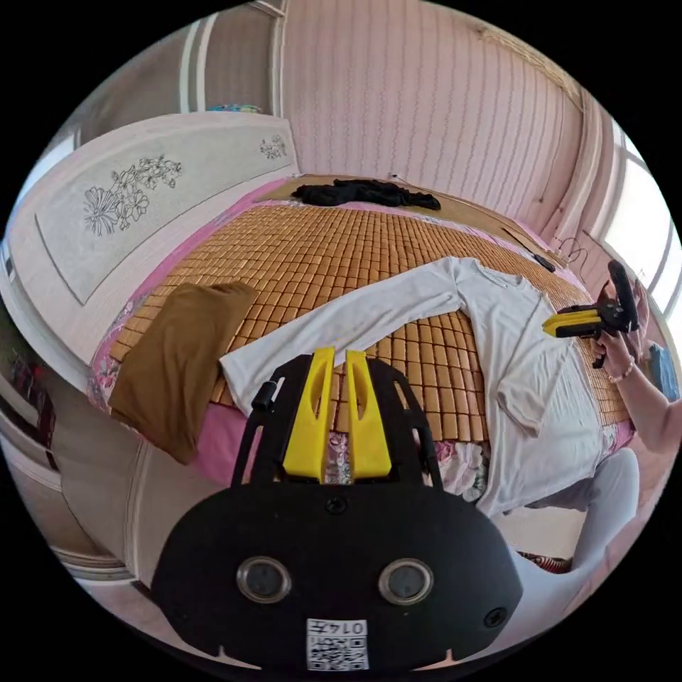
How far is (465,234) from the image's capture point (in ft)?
2.166

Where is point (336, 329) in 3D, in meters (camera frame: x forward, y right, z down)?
(0.332, -0.014, -0.030)

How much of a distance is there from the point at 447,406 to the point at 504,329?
0.824ft

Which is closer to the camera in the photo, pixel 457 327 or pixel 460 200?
pixel 457 327

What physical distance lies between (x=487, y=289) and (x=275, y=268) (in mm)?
538

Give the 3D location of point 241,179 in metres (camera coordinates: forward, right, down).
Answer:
(0.692, -0.508, -0.823)

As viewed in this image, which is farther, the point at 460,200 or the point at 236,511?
the point at 460,200

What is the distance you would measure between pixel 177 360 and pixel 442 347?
0.447 metres

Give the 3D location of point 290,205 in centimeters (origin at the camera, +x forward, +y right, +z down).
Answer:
(71.1, -23.0, -60.4)

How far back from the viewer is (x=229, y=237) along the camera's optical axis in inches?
20.85

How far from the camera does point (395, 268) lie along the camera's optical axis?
451 mm

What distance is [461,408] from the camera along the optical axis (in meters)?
0.263

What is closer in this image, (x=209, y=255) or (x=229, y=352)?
(x=229, y=352)

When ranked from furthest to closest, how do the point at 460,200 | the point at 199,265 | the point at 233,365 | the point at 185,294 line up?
the point at 460,200 → the point at 199,265 → the point at 185,294 → the point at 233,365

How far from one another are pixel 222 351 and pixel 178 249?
547 millimetres

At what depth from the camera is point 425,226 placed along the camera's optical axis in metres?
0.641

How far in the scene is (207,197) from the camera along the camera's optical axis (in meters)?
0.551

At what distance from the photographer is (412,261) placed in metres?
0.478

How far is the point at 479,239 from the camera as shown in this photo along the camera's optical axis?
26.04 inches

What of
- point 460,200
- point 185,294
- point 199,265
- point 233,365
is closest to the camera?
point 233,365

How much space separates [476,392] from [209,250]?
0.752 m

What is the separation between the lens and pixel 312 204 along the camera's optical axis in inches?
28.32

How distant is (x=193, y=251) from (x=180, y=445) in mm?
583
